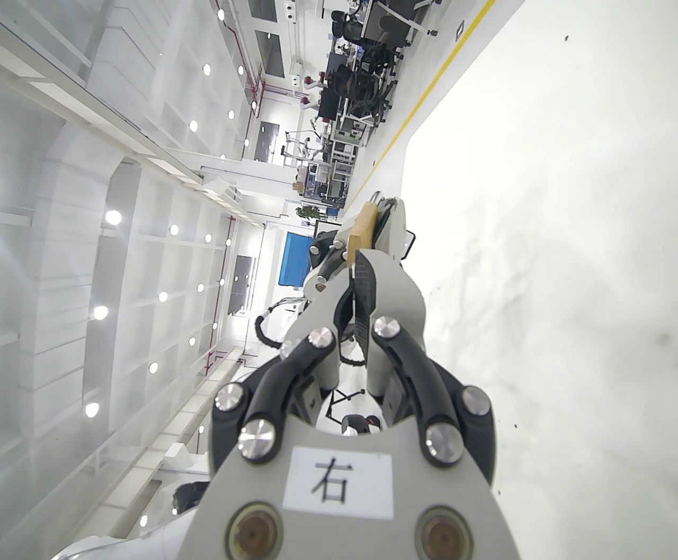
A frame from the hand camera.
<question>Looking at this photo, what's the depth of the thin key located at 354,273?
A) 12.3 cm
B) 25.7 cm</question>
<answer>A)</answer>
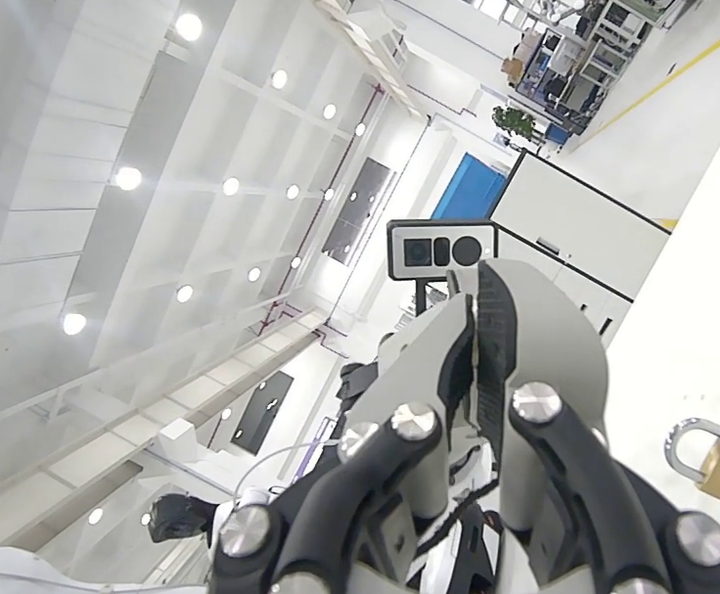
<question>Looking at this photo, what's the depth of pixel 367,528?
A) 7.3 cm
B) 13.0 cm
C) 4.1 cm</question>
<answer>A)</answer>
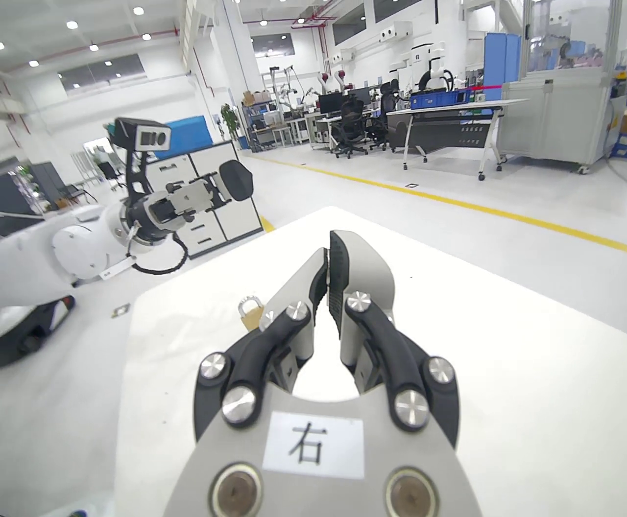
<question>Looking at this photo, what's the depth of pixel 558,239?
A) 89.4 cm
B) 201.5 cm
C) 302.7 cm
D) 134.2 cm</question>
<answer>D)</answer>
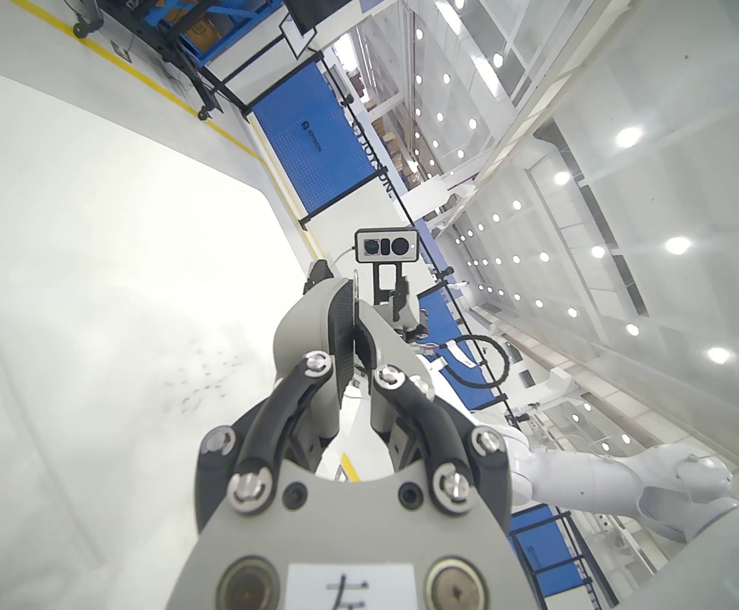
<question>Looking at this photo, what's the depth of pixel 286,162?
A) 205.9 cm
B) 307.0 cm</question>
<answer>B)</answer>
